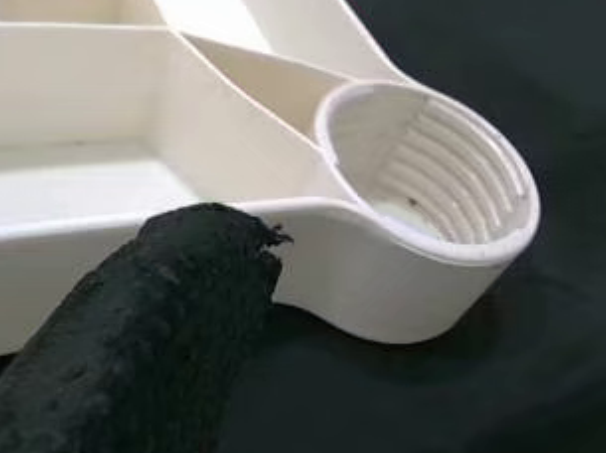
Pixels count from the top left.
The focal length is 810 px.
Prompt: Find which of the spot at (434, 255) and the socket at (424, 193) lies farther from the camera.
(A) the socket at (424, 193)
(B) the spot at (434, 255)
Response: A

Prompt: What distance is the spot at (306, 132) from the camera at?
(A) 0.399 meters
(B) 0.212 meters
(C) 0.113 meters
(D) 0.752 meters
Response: B

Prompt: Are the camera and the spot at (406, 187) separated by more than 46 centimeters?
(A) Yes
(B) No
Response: B

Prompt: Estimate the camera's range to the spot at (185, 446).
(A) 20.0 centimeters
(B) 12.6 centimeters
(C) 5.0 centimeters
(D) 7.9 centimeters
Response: D

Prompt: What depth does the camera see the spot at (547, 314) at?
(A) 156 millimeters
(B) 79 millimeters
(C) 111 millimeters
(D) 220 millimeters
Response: D

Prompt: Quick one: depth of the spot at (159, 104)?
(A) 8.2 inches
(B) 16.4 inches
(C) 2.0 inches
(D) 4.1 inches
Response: A

